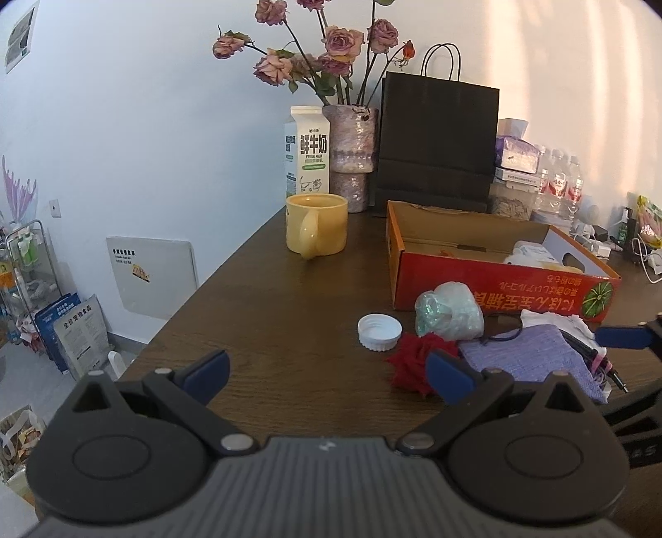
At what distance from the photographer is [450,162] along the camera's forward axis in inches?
23.47

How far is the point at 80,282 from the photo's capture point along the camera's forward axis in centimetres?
113.7

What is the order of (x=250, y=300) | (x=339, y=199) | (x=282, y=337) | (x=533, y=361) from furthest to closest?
(x=339, y=199), (x=250, y=300), (x=282, y=337), (x=533, y=361)

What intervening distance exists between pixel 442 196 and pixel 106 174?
110.2 cm

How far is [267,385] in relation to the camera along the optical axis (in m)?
0.239

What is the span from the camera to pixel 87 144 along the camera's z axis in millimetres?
821

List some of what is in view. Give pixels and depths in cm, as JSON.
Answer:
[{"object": "yellow mug", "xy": [316, 230], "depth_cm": 41.0}, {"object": "purple cloth pouch", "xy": [533, 358], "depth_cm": 20.6}, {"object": "white bottle cap", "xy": [379, 326], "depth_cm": 28.9}, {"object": "crumpled shiny plastic wrap", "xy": [448, 316], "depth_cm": 25.8}, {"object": "red fabric rose", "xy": [416, 366], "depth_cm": 22.5}, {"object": "dark wooden table", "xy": [265, 314], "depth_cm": 33.0}]

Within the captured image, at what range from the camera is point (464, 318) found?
10.12 inches

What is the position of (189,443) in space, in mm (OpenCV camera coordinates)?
(-30, 36, 54)

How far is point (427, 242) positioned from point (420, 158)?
8.30 inches

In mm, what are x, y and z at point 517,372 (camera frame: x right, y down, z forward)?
(150, 76, 202)

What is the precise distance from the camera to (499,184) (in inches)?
23.03

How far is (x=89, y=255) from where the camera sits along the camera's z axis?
3.451 ft

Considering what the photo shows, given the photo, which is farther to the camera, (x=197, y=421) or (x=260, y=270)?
(x=260, y=270)

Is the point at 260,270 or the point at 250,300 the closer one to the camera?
the point at 250,300

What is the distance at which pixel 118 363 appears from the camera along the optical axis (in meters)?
1.042

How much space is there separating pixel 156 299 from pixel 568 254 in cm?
126.6

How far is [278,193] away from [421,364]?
2.266 feet
